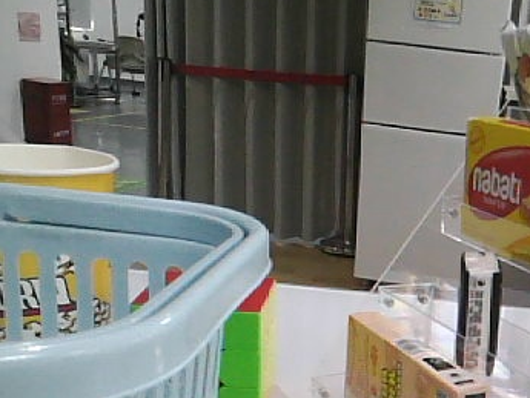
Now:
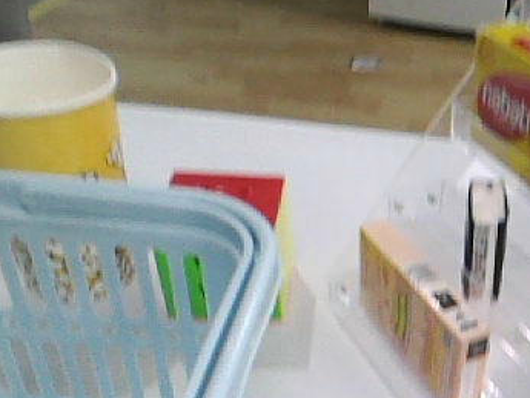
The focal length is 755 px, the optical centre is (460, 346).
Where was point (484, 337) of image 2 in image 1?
[481, 393]
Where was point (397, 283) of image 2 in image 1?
[386, 360]
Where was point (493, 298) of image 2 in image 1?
[489, 368]
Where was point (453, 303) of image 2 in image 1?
[447, 366]
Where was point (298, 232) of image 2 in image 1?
[282, 358]
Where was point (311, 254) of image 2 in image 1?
[294, 374]
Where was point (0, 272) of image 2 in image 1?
out of view
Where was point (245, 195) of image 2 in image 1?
hidden
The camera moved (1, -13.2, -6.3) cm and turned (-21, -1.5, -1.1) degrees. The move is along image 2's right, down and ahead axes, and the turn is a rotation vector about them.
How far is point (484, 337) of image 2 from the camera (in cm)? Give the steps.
Match in image 1: (481, 393)
Lens distortion: small
Without the rotation = (481, 393) rotated by (21, 1.5, 1.1) degrees = (504, 109)
Shift in y = 109 − 337 = -228 px
Pixels from centre = 109 − 346 = -237 px
Depth = (focal length × move down − pixels from centre × move ahead) / shift = (755 × (-13.2) − (-237) × (-6.3)) / (-228) = (-9966 − 1493.1) / (-228) = -11459.1 / (-228) = 50.3 cm
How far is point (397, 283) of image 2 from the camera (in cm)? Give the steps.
Match in image 1: (386, 360)
Lens distortion: small
Without the rotation = (386, 360) rotated by (21, 1.5, 1.1) degrees = (405, 71)
Shift in y = 71 − 283 = -212 px
Pixels from centre = 71 − 346 = -275 px
Depth = (focal length × move down − pixels from centre × move ahead) / shift = (755 × (-13.2) − (-275) × (-6.3)) / (-212) = (-9966 − 1732.5) / (-212) = -11698.5 / (-212) = 55.2 cm
